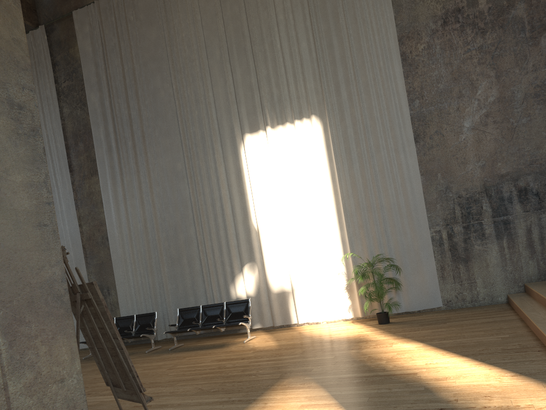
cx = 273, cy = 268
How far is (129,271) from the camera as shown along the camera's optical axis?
39.2 ft

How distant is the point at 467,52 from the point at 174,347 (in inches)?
330

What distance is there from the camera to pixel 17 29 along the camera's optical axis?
3226 millimetres

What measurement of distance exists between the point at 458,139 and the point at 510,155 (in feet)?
3.22

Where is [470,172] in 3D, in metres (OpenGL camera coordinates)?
(3.81, 1.86, -9.07)

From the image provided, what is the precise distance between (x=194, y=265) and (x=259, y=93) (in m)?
4.18

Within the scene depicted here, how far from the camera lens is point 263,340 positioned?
30.4ft

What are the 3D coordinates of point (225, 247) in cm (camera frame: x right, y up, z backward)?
(-111, 49, -1087)

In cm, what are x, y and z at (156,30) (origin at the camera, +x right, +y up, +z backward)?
(-277, 567, -1116)

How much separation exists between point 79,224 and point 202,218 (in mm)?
3883

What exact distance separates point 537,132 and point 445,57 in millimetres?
2250

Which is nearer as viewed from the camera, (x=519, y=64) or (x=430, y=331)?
(x=430, y=331)

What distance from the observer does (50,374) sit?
120 inches

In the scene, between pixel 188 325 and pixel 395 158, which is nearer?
pixel 395 158

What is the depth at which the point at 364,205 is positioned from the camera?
9670 mm

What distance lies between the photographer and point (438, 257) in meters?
9.38

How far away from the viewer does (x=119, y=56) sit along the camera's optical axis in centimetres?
1153

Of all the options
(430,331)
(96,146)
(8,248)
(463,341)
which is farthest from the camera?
(96,146)

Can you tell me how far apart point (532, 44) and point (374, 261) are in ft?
16.0

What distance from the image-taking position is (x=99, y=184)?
40.2 feet

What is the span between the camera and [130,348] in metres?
11.5

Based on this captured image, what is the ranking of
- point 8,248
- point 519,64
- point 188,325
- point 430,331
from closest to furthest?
1. point 8,248
2. point 430,331
3. point 519,64
4. point 188,325

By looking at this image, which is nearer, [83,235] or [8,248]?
[8,248]
